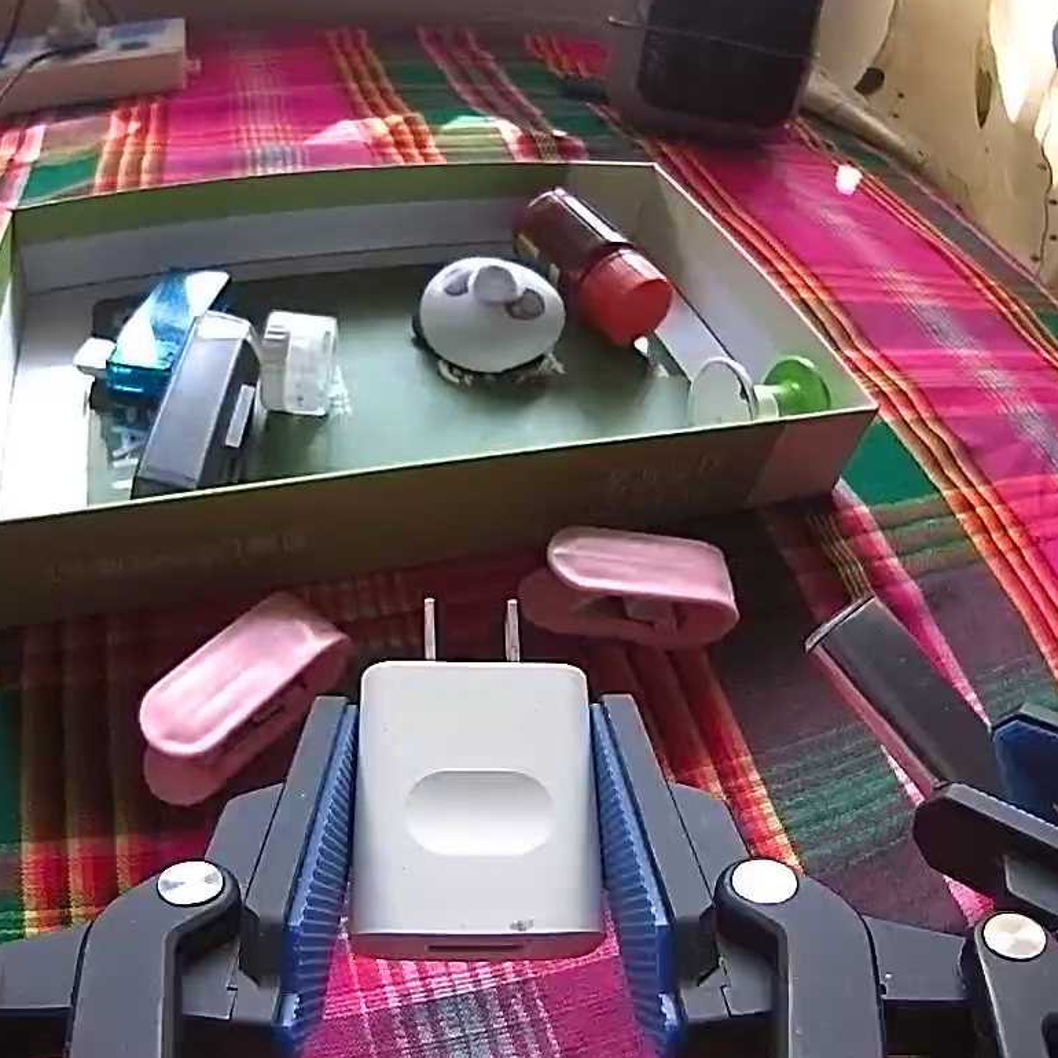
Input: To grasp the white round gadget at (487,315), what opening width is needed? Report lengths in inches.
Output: around 1.8in
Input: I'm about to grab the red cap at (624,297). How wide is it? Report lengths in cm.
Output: around 3.0cm
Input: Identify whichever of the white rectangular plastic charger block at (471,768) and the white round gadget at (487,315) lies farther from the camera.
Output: the white round gadget
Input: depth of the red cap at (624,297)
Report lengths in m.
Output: around 0.256m
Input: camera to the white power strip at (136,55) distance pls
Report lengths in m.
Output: around 0.391m
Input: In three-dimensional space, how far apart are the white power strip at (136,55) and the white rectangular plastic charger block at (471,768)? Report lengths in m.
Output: around 0.437m
